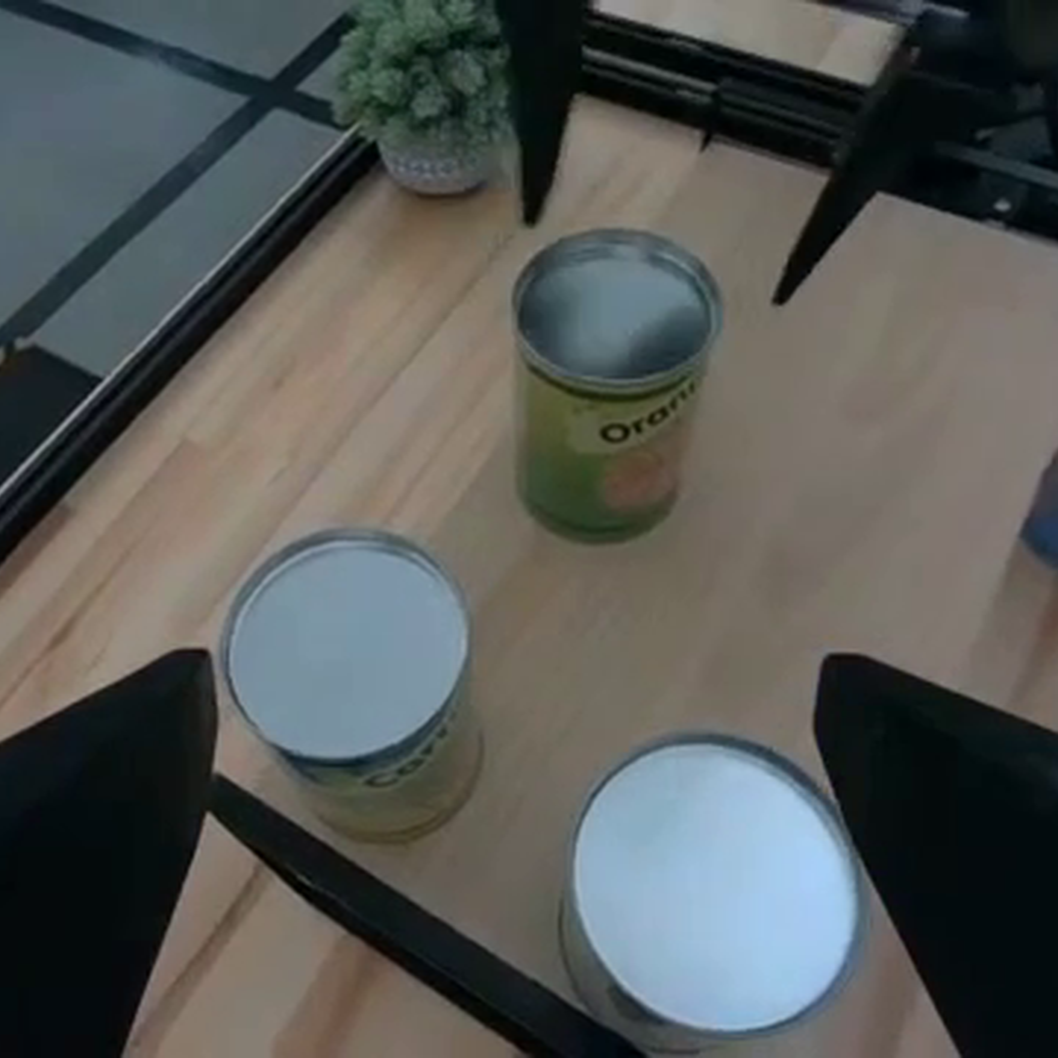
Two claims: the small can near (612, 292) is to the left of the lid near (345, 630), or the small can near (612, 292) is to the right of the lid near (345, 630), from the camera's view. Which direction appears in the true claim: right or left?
right
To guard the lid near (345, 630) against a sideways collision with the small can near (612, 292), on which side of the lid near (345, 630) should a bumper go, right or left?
right
